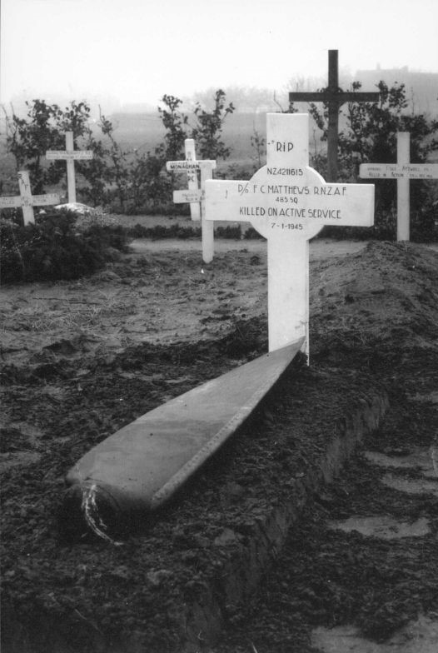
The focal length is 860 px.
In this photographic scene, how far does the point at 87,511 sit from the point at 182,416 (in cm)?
99

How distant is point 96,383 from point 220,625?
263 centimetres

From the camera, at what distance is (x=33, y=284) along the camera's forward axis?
30.1 ft

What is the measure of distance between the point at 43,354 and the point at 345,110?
3223cm

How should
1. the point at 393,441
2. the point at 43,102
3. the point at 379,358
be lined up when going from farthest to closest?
1. the point at 43,102
2. the point at 379,358
3. the point at 393,441

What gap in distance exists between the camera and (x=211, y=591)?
2736mm

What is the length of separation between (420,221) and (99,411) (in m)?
8.52

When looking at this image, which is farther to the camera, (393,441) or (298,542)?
(393,441)

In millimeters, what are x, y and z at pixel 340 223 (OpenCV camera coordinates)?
(674, -568, 4773)

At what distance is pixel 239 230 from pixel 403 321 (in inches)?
265

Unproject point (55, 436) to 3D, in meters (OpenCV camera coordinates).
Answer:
(-0.82, 0.56, 4.36)

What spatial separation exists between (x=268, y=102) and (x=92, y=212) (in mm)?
41697

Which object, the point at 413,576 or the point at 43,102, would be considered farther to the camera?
the point at 43,102

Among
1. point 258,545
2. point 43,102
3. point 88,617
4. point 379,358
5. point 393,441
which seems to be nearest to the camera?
point 88,617

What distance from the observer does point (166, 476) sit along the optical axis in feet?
10.5

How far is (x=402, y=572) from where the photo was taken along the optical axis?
10.1ft

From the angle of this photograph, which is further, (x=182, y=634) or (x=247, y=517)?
(x=247, y=517)

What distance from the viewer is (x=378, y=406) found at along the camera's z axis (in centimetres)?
474

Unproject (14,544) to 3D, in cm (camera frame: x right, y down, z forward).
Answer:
(-70, 75, 297)

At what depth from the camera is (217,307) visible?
7.62m

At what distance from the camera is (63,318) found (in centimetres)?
737

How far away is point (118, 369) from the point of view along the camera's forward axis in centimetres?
550

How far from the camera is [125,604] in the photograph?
8.59 ft
